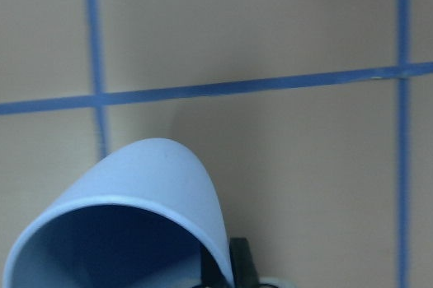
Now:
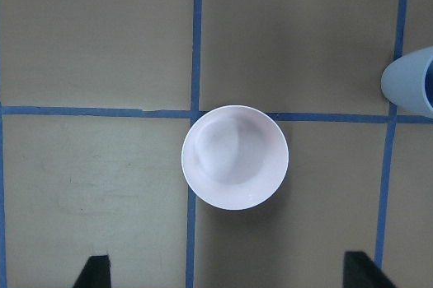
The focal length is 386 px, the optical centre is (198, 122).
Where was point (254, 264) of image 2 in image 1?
out of view
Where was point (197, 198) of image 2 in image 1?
out of view
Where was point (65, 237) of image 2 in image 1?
out of view
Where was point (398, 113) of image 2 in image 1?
out of view
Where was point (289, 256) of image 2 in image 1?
out of view
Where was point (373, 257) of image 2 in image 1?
out of view
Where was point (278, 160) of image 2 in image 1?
out of view
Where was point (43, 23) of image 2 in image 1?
out of view
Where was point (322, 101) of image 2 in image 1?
out of view
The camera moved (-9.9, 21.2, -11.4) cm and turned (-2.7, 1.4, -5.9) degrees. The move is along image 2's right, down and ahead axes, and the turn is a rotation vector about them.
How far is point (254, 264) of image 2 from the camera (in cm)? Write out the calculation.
Same point in image 1: out of view, so can't triangulate
Estimated depth ≈ 49.6 cm
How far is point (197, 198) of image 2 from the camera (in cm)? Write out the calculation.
Same point in image 1: out of view, so can't triangulate
Estimated depth ≈ 48.1 cm
